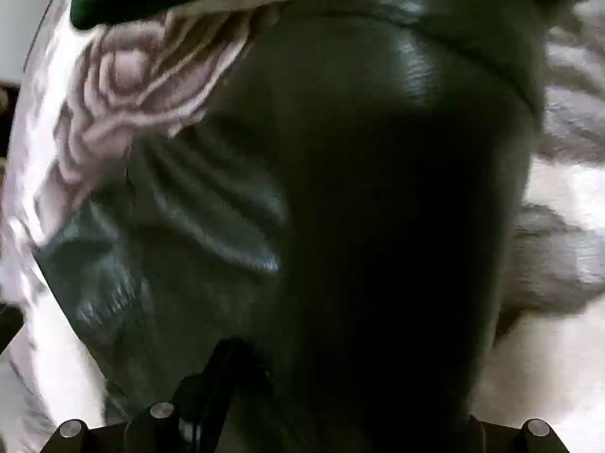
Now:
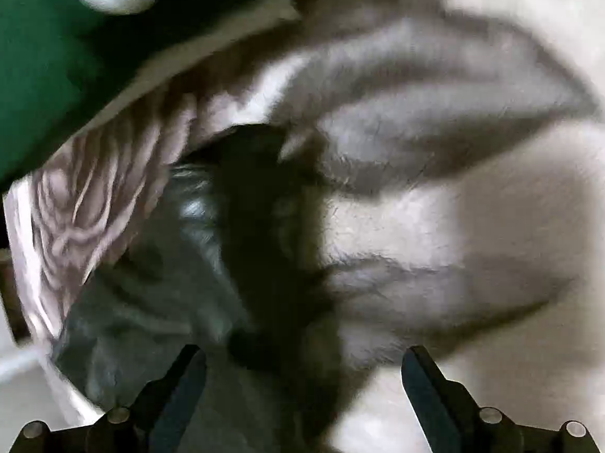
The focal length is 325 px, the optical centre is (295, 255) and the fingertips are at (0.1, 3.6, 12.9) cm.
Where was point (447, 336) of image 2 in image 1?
[581, 291]
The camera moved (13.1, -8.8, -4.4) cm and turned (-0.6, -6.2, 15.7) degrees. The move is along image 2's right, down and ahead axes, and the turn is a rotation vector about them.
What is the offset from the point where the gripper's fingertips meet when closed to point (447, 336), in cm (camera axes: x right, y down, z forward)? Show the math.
In image 1: (581, 291)
Lens distortion: too large to triangulate
Depth ≈ 18.7 cm
Right of the camera ≈ 9.7 cm
Down from the camera ≈ 5.2 cm
From the fingertips = (right, down, depth) - fingertips = (9.7, 5.2, 18.7) - (0.1, 3.6, 12.9) = (9.6, 1.6, 5.8) cm
Between the fingers? no
